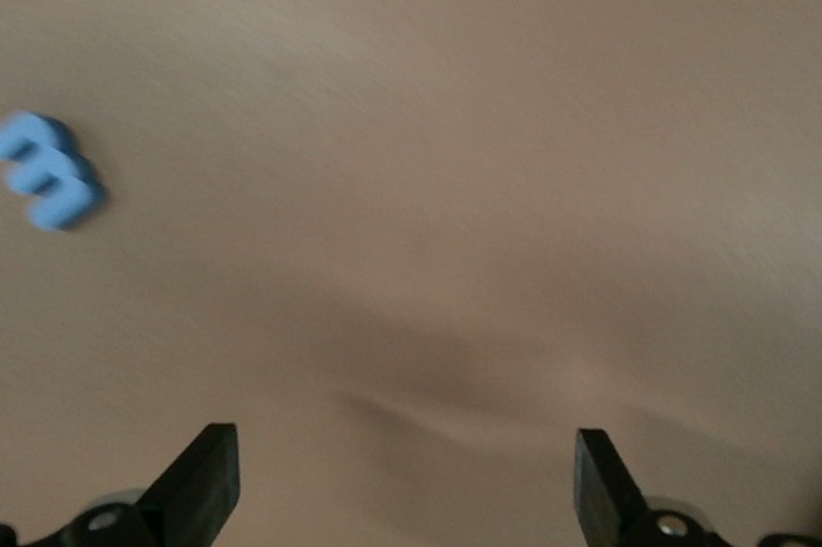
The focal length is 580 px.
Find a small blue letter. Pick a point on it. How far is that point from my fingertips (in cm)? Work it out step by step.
Where the fingertips would meet: pixel (407, 455), depth ~ 16.4 cm
Small blue letter: pixel (49, 172), depth ~ 19.0 cm
Forward = object depth - fingertip depth = 19.0 - 16.4 = 2.6 cm
Right of the fingertips ~ -12.2 cm
Down from the fingertips ~ -8.4 cm
Straight-line distance = sqrt(forward**2 + right**2 + down**2) = sqrt(2.6**2 + (-12.2)**2 + (-8.4)**2) = 15.0 cm
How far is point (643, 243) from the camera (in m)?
0.179
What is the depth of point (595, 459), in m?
0.130
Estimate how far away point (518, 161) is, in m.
0.181
